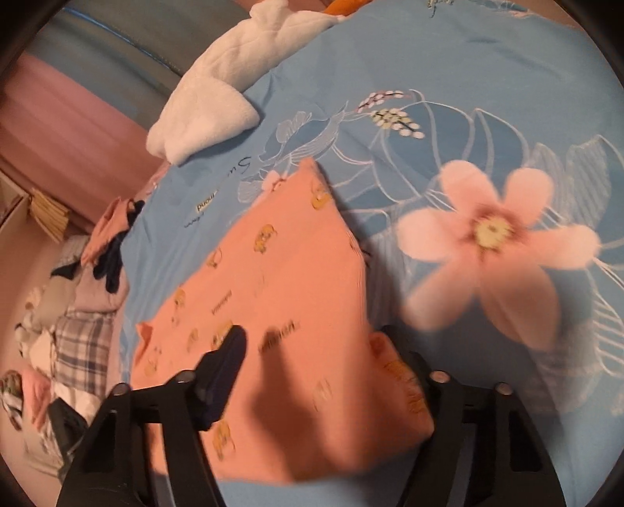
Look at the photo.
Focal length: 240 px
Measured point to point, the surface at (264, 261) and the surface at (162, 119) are 58.7 centimeters apart.
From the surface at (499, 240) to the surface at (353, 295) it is 7.6 centimeters.
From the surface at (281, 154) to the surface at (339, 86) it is 12.3 centimeters.
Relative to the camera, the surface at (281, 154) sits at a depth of 26.8 centimeters.
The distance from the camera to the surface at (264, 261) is 17.2 centimeters.
